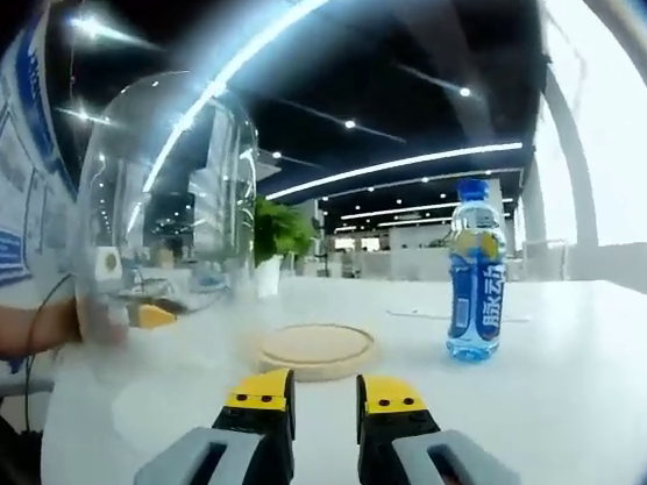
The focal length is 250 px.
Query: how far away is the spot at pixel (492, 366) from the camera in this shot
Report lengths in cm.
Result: 19.4
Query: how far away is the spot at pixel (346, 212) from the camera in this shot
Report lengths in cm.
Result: 516.8
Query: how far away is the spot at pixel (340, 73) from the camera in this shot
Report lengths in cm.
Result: 226.2
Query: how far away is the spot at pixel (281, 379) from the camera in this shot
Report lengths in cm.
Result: 8.8
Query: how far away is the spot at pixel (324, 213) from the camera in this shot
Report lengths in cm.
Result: 517.8
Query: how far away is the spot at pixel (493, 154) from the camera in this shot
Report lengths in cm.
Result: 330.4
